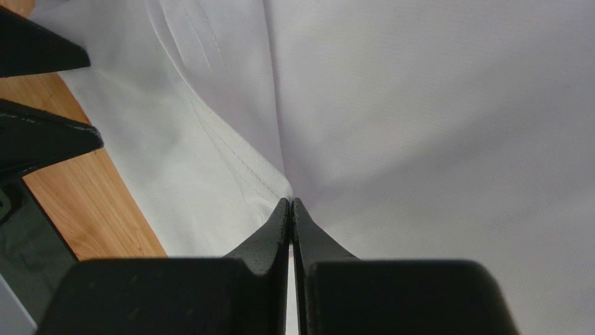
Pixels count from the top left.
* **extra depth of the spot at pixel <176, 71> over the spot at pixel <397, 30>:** 46 millimeters
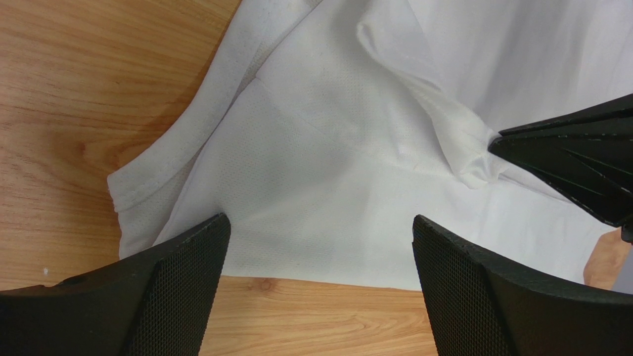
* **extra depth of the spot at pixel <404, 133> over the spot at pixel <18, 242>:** 81 millimeters
